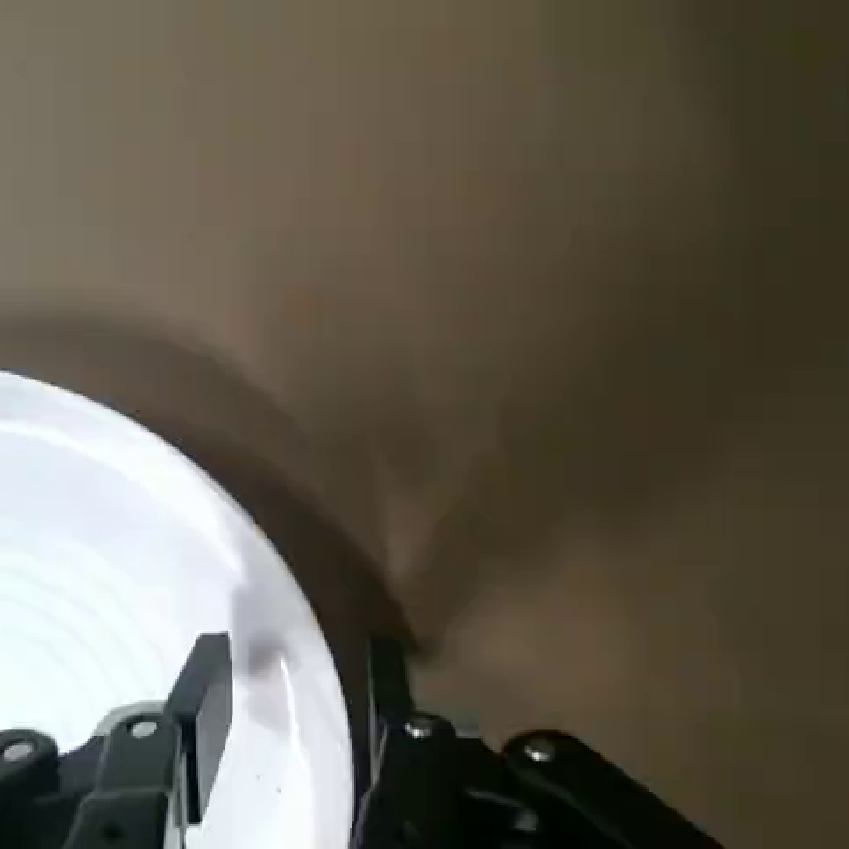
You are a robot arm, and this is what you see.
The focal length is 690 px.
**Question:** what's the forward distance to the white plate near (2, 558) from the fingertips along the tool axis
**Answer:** roughly 0.6in

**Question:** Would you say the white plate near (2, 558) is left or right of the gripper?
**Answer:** left

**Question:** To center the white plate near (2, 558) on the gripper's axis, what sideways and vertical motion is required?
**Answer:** left: 2.9in, up: 0.8in

